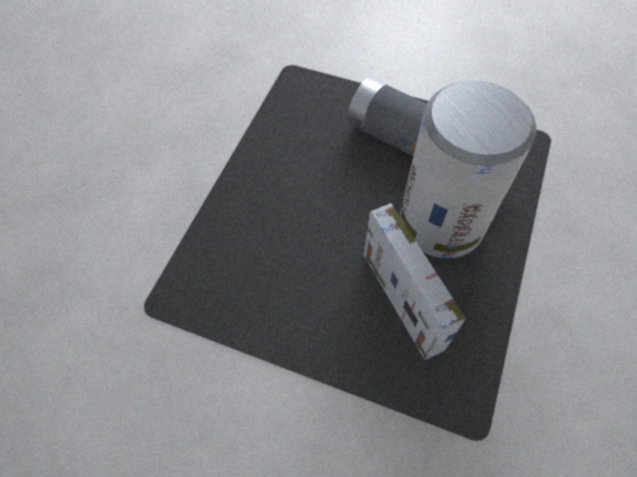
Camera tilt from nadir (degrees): 30
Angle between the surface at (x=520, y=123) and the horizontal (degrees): 0
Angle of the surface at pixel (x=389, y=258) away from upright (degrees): 0
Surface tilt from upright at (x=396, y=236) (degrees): 90
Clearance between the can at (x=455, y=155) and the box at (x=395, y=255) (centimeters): 1.9
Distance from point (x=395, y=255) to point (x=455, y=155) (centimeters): 7.4
